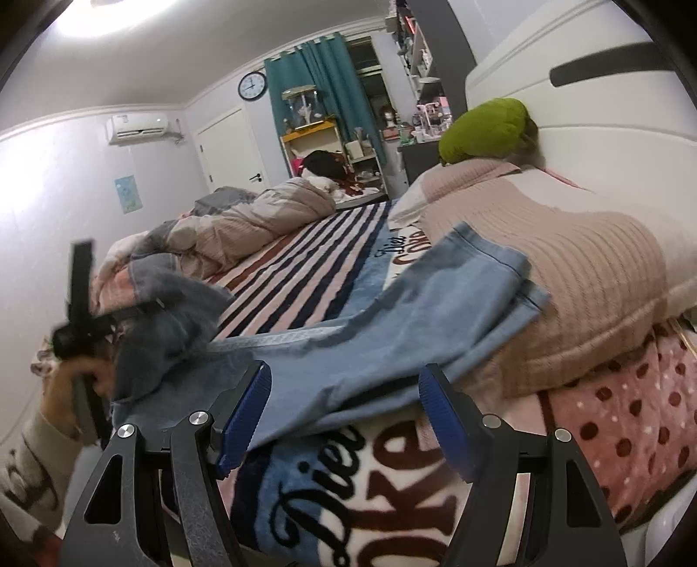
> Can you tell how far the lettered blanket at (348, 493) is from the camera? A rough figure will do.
Looks like 18 centimetres.
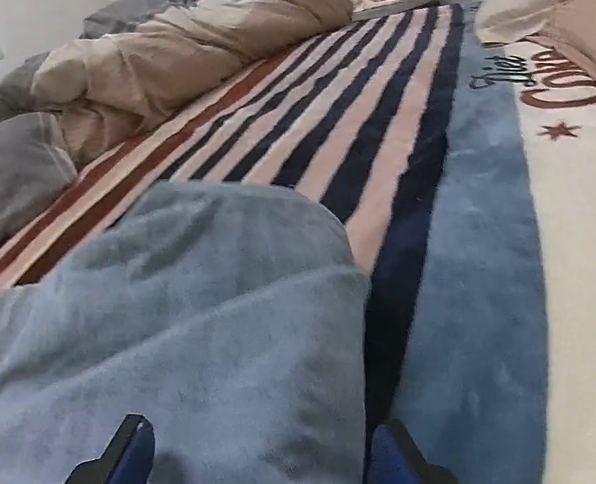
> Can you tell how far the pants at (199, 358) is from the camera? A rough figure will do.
Looks like 14 centimetres.
